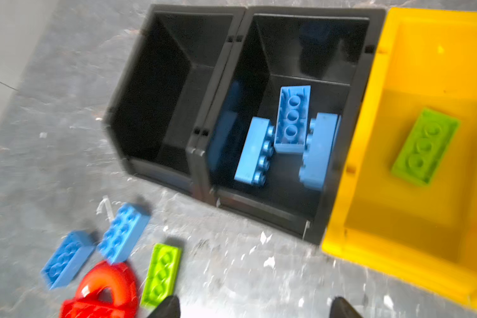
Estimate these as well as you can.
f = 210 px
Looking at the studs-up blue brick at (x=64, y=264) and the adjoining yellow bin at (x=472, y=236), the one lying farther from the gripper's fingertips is the studs-up blue brick.
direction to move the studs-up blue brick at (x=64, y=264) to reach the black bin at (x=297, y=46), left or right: right
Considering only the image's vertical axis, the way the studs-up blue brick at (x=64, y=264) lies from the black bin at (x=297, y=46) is down.
